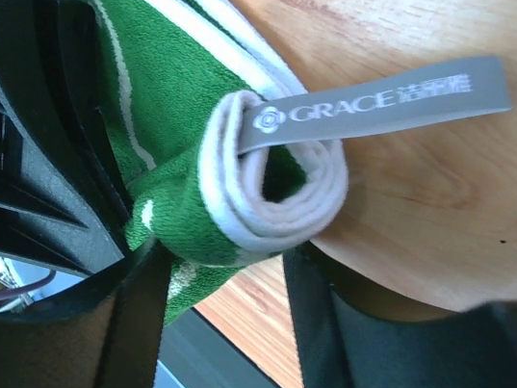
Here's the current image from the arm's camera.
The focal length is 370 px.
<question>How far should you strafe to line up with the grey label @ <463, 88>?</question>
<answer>2.1 in to the right</answer>
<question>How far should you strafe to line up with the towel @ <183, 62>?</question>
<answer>0.6 in to the left</answer>
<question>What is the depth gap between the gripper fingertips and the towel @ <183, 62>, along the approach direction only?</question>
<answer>1.3 in</answer>
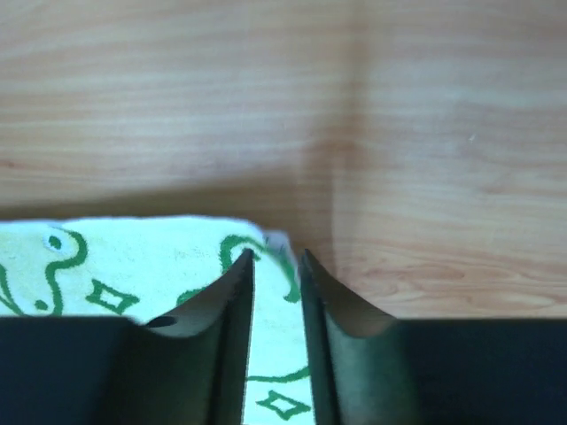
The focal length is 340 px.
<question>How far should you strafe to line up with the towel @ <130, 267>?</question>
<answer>4.1 in to the left</answer>
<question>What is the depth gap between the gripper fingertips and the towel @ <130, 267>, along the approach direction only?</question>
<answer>1.8 in</answer>
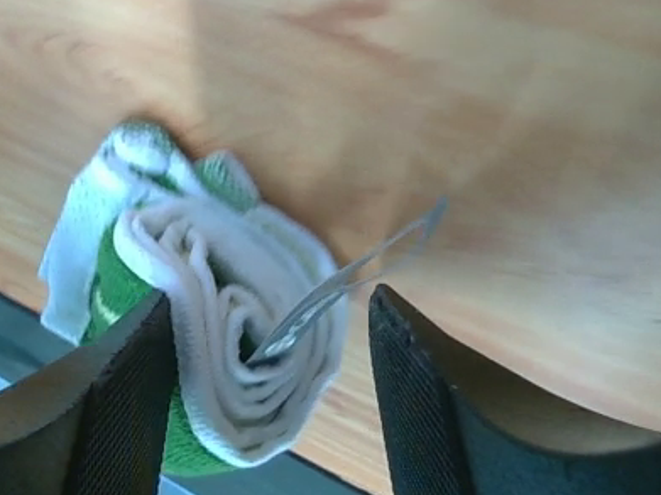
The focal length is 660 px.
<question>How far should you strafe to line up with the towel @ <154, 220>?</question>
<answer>1.1 in to the left</answer>
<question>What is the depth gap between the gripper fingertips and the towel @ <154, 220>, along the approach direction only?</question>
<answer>0.6 in</answer>
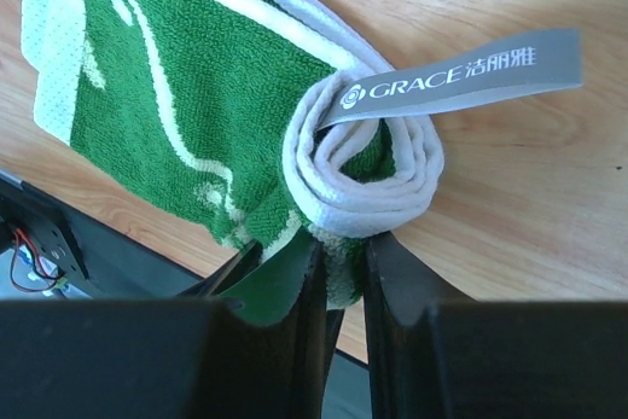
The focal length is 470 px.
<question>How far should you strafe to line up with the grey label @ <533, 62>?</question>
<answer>1.4 in to the right</answer>
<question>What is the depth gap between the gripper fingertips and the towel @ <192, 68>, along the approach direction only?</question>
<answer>1.7 in</answer>
